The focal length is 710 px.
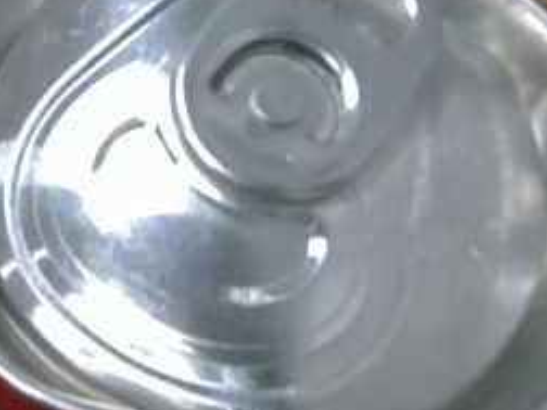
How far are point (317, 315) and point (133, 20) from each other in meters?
0.04

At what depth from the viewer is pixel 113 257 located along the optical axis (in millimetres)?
81

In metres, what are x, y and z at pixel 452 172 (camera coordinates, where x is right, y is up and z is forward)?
(0.021, 0.004, 0.094)

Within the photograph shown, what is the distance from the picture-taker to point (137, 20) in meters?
0.09

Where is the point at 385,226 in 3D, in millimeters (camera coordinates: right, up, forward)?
(13, -3, 89)

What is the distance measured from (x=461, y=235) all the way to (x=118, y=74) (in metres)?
0.05

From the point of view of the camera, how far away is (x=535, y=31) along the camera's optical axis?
0.10 m

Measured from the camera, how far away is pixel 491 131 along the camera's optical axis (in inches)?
3.85

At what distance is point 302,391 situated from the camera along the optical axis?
0.08 m

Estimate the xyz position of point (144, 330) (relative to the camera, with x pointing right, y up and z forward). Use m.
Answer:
(-0.015, -0.014, 0.078)

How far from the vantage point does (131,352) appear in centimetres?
7.7

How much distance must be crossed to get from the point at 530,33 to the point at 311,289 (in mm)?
47

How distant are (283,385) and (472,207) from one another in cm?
3.3

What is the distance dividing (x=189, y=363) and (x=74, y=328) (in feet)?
0.04

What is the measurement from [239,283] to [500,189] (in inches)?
1.38

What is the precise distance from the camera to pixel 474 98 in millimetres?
99

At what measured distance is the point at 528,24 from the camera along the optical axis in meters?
0.10

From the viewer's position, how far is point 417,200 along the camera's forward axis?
9.1cm
